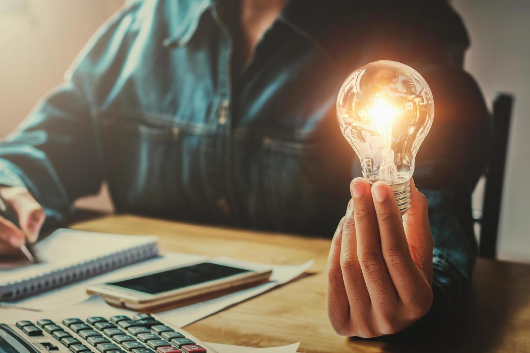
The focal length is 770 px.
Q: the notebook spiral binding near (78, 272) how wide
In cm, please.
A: Approximately 1.4 cm.
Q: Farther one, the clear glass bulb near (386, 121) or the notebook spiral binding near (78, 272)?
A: The notebook spiral binding.
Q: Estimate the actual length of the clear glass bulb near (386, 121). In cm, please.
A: Approximately 9.9 cm.
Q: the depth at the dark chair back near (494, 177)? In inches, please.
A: Approximately 31.5 in.
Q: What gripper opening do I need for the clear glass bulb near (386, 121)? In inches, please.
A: Approximately 2.4 in.
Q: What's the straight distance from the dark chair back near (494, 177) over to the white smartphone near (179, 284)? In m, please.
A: Approximately 0.375 m.
